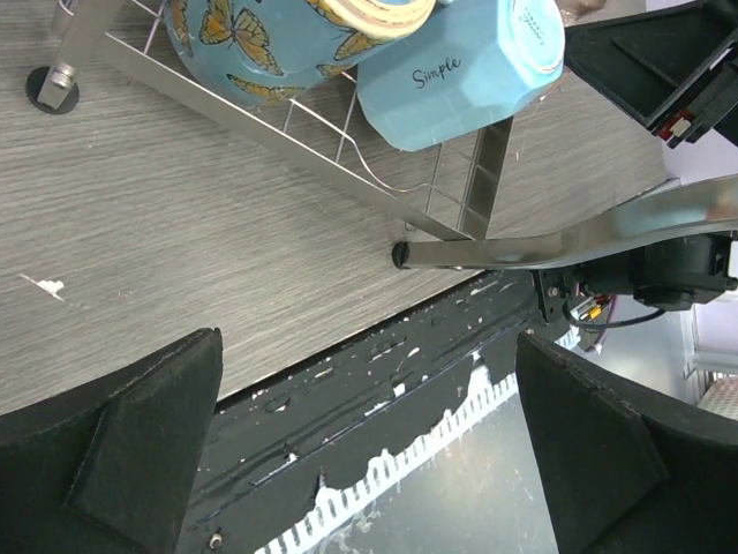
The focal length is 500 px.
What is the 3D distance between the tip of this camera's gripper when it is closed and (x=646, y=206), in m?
0.148

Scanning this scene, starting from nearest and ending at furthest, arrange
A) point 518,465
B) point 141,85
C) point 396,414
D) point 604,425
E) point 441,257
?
point 604,425 < point 141,85 < point 441,257 < point 396,414 < point 518,465

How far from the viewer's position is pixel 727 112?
10.24 inches

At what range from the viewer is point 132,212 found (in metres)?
0.290

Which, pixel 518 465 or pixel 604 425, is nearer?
pixel 604 425

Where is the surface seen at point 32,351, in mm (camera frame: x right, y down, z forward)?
(-177, 39, 262)

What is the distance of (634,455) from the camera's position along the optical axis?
0.081m

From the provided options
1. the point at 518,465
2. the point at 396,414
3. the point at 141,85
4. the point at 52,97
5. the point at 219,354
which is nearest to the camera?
the point at 219,354

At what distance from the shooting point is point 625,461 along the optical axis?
0.084m

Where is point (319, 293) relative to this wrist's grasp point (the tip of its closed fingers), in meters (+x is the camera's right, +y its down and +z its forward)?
(-0.035, -0.006, 0.219)

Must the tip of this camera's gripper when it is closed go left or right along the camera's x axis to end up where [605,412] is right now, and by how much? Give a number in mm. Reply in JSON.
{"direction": "right", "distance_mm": 44}

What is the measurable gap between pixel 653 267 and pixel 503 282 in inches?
5.80

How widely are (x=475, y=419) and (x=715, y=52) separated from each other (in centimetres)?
34.2

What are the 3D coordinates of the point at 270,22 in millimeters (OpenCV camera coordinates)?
(-40, -102, 201)

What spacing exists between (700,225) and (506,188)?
0.314m

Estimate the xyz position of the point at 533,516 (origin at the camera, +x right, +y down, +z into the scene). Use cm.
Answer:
(17.8, 25.9, 53.2)

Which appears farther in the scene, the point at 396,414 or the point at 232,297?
the point at 396,414

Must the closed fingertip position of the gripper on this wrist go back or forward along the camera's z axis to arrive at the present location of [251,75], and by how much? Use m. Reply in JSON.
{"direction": "forward", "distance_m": 0.087}

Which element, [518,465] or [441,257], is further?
[518,465]

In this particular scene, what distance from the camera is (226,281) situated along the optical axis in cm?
32.5

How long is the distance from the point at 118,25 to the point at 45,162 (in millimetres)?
89

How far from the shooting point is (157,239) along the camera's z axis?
298mm

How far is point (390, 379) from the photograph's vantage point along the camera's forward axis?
410 millimetres

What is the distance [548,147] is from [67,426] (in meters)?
0.551

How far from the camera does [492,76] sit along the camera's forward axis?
26.0 cm

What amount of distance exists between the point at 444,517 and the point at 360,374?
17.0 centimetres

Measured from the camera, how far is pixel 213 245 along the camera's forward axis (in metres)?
0.320
